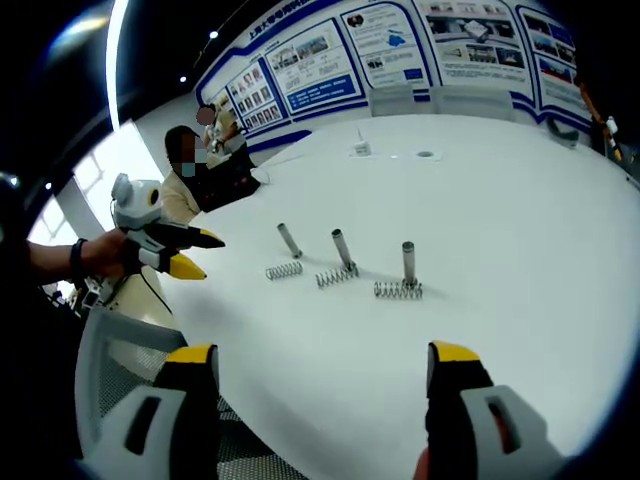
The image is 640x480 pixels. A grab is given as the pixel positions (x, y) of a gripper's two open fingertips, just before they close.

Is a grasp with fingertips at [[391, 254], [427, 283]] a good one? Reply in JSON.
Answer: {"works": true}

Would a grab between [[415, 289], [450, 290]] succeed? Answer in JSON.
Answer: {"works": false, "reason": "misses"}

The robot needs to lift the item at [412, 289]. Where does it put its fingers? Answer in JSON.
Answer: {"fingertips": [[392, 271], [425, 271]]}

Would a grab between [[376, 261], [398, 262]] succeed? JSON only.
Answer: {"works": false, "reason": "misses"}

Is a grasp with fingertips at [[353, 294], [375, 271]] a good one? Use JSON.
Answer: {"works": false, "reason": "misses"}

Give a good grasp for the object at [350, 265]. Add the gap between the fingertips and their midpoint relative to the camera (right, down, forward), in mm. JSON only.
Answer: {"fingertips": [[339, 263], [352, 243]], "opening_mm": 33, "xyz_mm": [26, 6, 243]}

